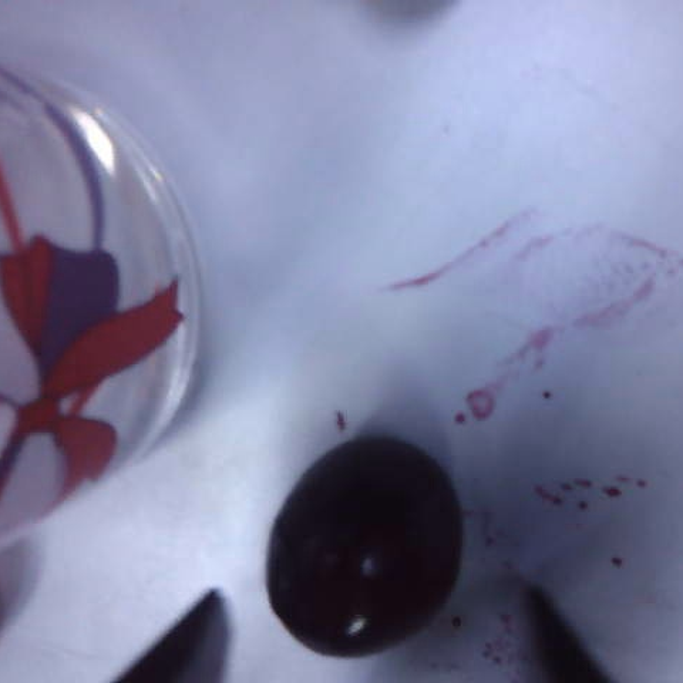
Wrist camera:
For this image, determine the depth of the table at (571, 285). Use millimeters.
roughly 96 millimeters
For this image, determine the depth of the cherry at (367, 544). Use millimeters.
roughly 85 millimeters
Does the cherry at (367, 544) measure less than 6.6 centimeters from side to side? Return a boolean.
true
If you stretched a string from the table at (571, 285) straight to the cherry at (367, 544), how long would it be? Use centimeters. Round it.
roughly 5 centimeters
